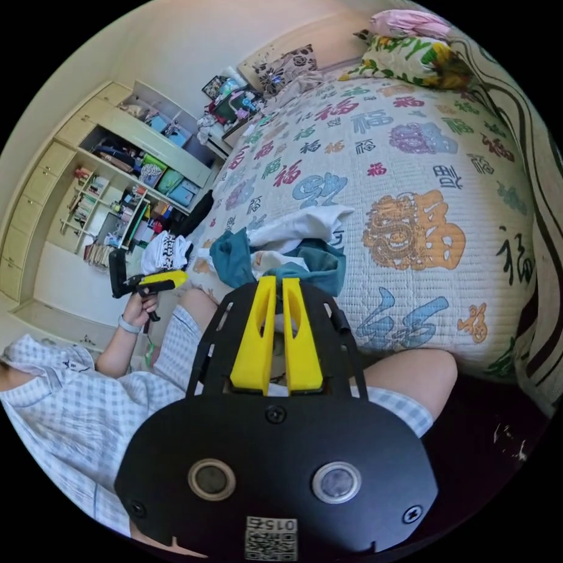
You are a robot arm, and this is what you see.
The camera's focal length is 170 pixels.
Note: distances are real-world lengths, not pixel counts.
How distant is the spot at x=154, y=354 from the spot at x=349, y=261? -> Around 2.25 metres.
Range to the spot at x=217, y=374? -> Around 0.06 metres.
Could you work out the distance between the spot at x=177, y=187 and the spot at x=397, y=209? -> Around 3.37 metres.
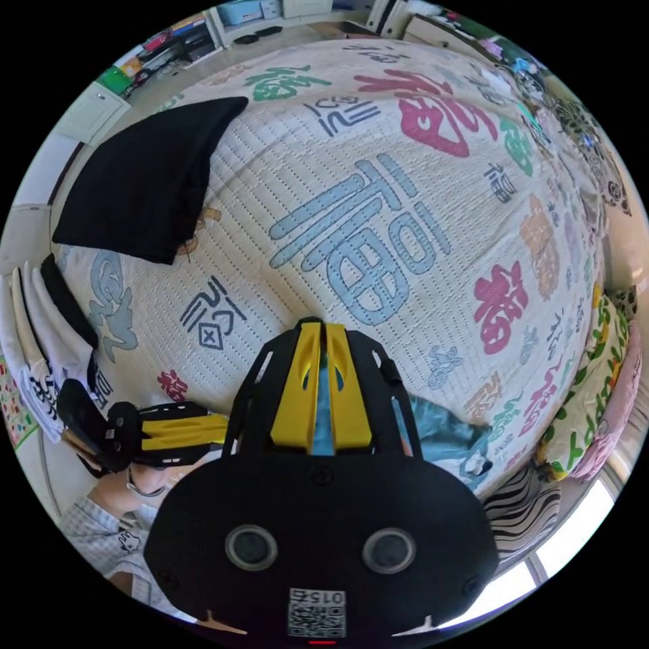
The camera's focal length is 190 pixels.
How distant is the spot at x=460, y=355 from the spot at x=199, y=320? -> Around 0.33 metres.
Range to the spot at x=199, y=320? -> Around 0.19 metres.
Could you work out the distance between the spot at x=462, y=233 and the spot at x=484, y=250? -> Around 0.04 metres.
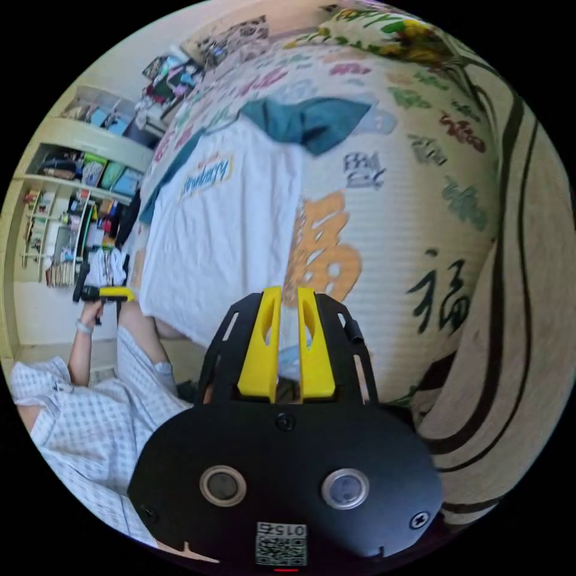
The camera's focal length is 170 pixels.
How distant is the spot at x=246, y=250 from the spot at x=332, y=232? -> Around 0.16 metres.
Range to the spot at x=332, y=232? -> Around 0.24 metres.
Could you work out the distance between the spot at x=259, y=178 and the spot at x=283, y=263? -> Around 0.20 metres.
